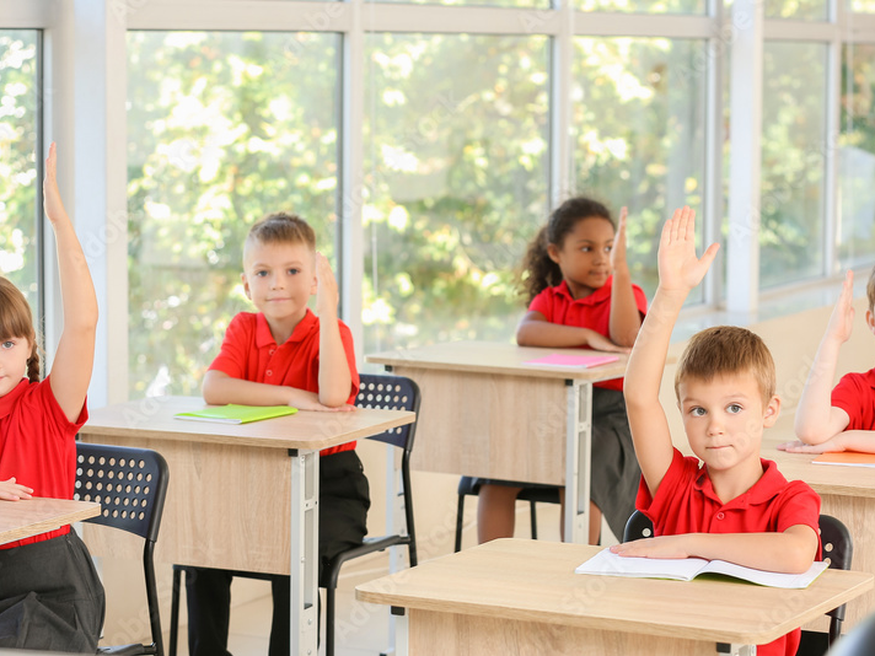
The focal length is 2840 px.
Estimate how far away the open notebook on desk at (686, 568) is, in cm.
381.8
